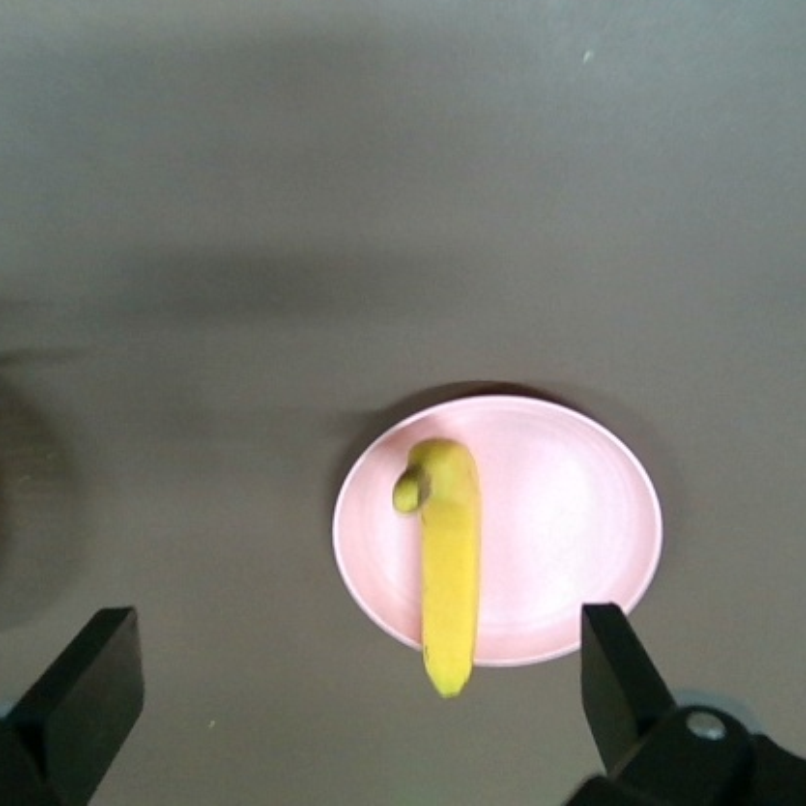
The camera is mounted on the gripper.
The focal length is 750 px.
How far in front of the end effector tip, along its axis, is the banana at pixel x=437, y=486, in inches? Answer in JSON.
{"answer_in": 9}
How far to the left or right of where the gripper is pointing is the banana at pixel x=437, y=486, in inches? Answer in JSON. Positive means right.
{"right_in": 1}
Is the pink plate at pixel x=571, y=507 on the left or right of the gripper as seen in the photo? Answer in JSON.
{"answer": "right"}
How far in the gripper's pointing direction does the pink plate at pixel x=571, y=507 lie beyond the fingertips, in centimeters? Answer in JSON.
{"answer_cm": 29}
